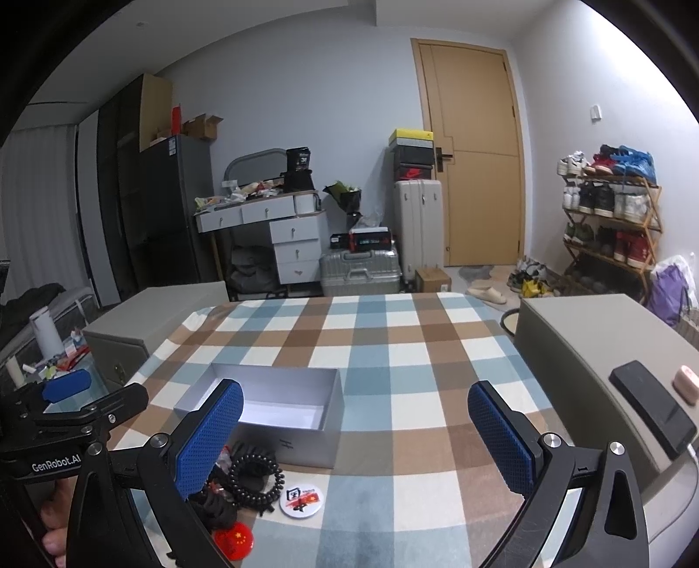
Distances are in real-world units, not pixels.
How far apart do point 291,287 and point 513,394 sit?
71.08 inches

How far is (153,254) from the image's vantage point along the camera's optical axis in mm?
1831

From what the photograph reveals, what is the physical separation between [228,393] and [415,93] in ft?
7.868

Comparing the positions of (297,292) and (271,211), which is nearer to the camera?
(271,211)

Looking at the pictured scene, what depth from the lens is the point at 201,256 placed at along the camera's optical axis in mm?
1878

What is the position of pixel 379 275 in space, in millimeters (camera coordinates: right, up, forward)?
(130, 168, 1571)

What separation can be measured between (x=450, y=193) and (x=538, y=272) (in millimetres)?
953

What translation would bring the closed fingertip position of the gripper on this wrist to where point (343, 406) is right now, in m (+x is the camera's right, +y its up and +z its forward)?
(-0.018, -0.090, 0.185)

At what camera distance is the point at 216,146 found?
73.90 inches

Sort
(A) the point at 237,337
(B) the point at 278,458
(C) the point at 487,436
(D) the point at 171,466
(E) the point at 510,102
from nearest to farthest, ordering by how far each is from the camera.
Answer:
1. (D) the point at 171,466
2. (C) the point at 487,436
3. (B) the point at 278,458
4. (A) the point at 237,337
5. (E) the point at 510,102

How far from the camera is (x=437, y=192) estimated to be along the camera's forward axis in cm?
154.6

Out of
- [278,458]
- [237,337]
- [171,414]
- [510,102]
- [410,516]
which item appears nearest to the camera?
[410,516]

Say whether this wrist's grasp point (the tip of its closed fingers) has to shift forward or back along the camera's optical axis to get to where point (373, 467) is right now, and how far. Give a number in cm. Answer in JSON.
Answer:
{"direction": "forward", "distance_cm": 10.9}

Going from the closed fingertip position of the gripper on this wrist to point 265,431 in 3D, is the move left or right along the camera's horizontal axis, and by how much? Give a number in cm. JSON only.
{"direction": "left", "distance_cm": 8.8}

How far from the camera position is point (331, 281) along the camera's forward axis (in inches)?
62.75

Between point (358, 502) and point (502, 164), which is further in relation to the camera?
point (502, 164)

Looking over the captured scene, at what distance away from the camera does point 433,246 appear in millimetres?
1690

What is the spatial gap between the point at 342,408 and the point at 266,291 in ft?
5.907

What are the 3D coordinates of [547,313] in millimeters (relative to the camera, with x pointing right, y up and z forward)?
(339, -17, 395)

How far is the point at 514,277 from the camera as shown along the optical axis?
5.462ft

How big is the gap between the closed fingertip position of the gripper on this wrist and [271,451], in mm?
181

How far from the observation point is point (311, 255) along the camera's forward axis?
1.812 metres

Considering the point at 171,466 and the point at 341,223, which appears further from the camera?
the point at 341,223

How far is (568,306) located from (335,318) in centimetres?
48.3

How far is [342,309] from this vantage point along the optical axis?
1.995ft

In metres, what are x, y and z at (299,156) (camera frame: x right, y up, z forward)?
(-0.384, 0.976, 1.571)

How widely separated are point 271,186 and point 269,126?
611 mm
